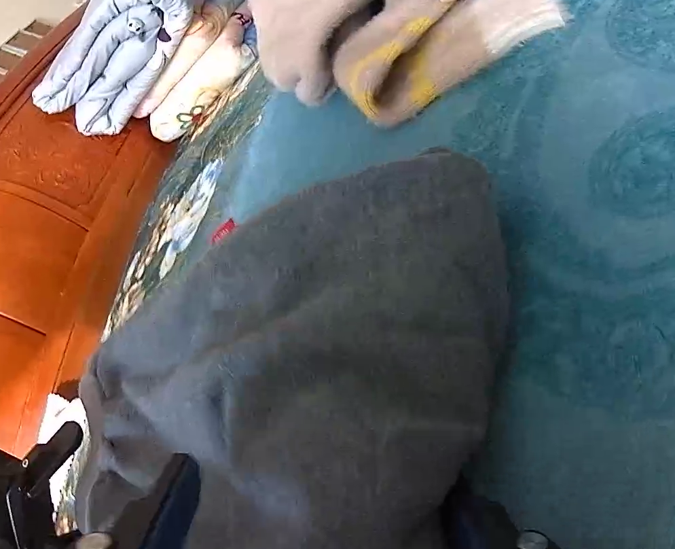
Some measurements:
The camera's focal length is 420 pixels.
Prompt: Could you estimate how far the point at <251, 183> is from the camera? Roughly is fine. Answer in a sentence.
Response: The point at <251, 183> is at a depth of 39cm.

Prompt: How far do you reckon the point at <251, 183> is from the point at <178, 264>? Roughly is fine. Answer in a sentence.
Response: Measured in 3D, the distance from the point at <251, 183> to the point at <178, 264> is 17cm.

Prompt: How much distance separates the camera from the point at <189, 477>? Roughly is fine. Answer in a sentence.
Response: Relative to the camera, the point at <189, 477> sits at a depth of 9cm.

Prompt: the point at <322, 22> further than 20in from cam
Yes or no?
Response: No.

